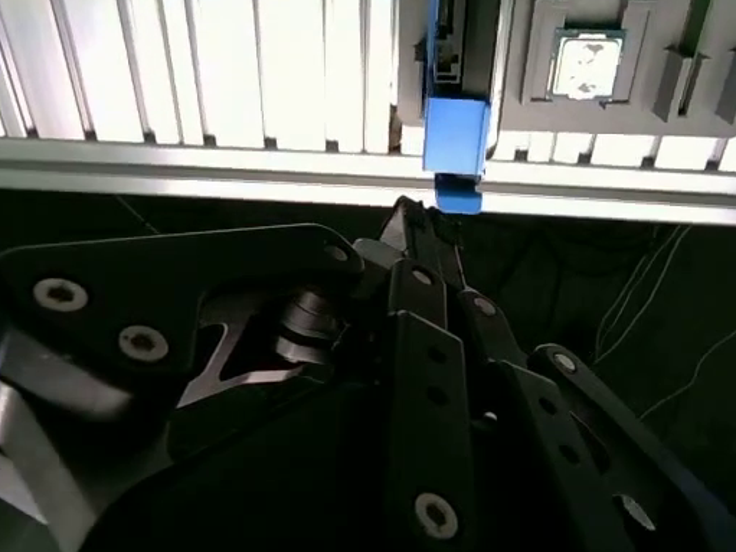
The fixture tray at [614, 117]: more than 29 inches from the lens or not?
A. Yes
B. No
B. No

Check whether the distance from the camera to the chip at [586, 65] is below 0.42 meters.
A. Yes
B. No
A. Yes

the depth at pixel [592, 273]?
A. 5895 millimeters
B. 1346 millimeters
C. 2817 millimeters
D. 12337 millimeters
B. 1346 millimeters

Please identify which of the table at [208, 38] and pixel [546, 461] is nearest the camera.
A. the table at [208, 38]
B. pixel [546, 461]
B. pixel [546, 461]

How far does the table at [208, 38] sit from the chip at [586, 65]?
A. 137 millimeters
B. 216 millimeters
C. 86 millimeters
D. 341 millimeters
B. 216 millimeters

